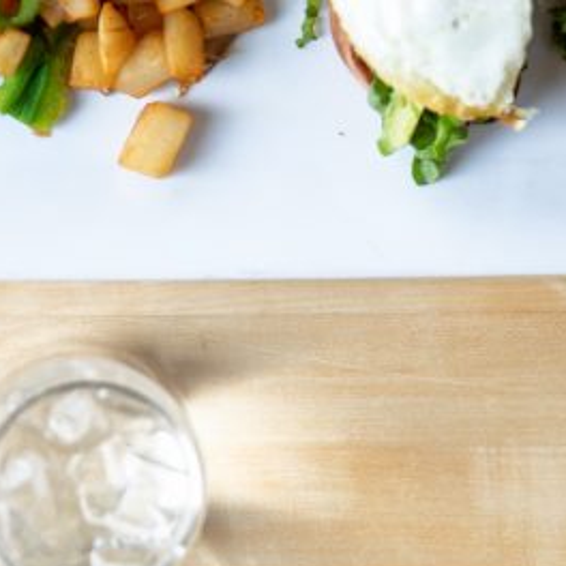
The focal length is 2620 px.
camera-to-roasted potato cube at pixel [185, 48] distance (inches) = 31.6
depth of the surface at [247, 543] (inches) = 33.6
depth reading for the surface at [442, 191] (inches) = 32.1
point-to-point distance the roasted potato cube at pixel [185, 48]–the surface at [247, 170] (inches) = 1.7
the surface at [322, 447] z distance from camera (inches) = 33.4
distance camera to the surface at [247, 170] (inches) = 32.1
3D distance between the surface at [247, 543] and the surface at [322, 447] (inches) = 1.6
